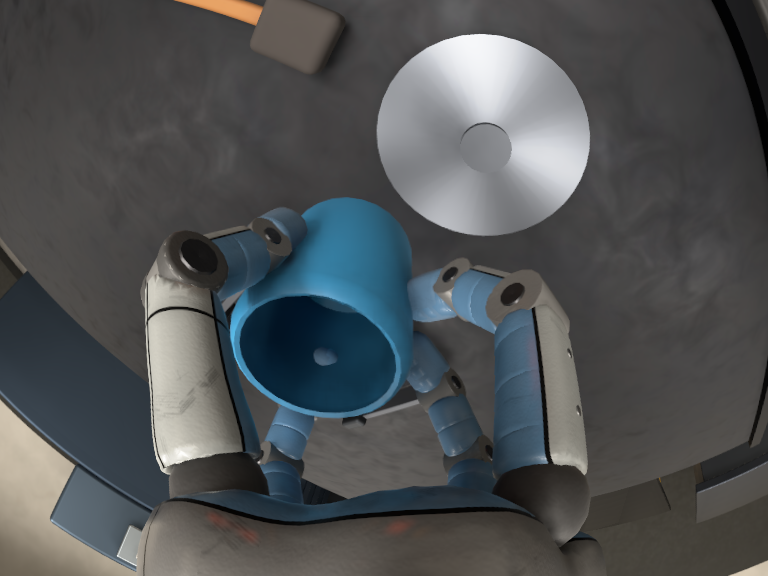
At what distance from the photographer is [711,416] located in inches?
15.63

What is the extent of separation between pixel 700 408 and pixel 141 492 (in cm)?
327.4

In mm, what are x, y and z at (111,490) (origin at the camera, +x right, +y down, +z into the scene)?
(-2166, 1610, 1815)

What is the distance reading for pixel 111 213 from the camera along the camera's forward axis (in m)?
0.37

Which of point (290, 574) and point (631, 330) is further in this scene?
point (631, 330)

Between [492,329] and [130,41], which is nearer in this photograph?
[492,329]

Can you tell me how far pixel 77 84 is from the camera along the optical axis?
9.55 inches

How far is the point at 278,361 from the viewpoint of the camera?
0.12 meters

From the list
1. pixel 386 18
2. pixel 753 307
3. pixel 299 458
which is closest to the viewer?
pixel 299 458

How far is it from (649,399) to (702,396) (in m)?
0.12

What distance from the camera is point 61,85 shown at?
0.796ft

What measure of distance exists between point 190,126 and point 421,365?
1.010ft

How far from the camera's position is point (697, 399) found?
14.73 inches

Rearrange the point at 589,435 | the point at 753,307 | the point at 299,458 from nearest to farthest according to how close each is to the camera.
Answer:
the point at 299,458, the point at 753,307, the point at 589,435

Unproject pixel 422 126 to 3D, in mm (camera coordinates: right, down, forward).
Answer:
(27, -114, 227)

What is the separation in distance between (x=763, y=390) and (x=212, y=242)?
0.77 metres

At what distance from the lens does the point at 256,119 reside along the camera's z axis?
0.26m

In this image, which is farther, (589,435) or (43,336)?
(43,336)

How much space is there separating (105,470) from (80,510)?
0.44 metres

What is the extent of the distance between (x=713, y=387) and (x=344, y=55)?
647 millimetres

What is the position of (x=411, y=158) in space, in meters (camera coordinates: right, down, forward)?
(0.021, -0.097, 0.246)

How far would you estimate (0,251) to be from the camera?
240.1cm

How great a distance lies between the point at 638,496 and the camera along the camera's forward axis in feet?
4.60
